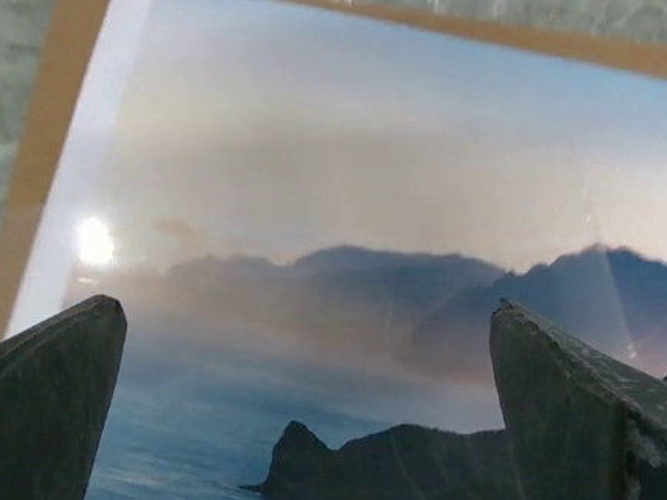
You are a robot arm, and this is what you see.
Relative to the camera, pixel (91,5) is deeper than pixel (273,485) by 4 cm.
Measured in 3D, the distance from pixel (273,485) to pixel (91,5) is 21 cm.
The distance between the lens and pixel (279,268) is 26 cm.
